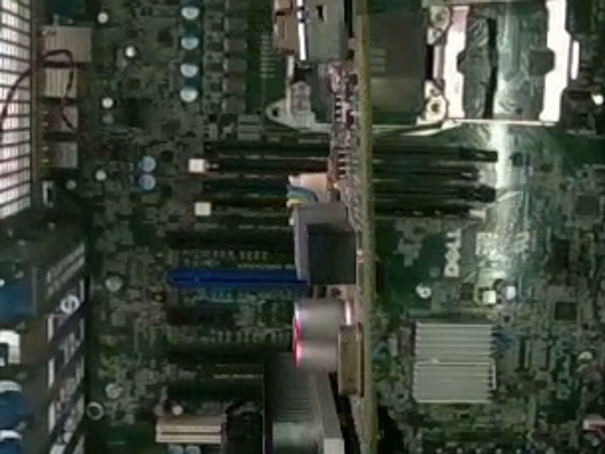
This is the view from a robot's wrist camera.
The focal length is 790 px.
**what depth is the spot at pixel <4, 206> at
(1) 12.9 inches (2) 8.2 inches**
(1)

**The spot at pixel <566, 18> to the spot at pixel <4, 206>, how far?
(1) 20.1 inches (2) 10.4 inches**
(2)

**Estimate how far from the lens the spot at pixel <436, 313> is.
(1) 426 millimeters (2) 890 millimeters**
(1)

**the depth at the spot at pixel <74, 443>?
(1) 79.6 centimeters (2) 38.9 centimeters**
(2)

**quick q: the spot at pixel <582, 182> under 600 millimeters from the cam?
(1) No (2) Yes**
(2)

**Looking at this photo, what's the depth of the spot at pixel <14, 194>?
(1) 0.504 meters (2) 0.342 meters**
(2)

